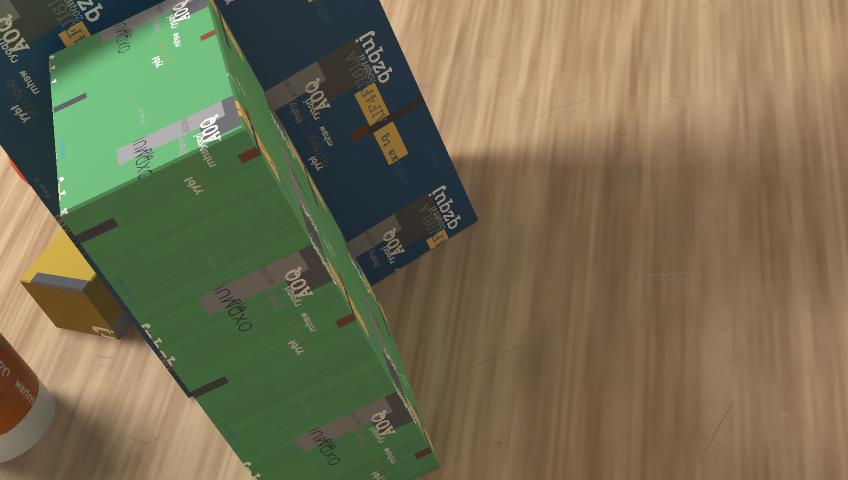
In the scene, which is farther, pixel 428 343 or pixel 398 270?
pixel 398 270

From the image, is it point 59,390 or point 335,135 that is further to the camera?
point 59,390

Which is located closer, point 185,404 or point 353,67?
point 353,67

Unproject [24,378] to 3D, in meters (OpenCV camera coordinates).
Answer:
(-0.180, 0.062, 0.599)

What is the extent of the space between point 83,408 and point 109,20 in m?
0.21

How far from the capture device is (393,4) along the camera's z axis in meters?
0.77

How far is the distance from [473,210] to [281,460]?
0.544ft

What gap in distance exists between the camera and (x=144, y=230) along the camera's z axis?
0.41m

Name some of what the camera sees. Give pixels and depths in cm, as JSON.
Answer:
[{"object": "box", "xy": [229, 249], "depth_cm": 42.5}]

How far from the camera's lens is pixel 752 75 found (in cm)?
61.3

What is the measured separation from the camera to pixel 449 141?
2.156 feet

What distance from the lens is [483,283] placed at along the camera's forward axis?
0.58 m

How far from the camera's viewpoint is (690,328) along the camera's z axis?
52.0cm

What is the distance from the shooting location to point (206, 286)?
43.2 cm

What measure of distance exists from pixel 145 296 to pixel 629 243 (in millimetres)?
224

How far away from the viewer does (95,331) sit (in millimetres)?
642

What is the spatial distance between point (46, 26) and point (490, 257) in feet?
0.71

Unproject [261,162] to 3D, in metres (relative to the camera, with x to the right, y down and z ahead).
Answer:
(-0.050, -0.024, 0.409)
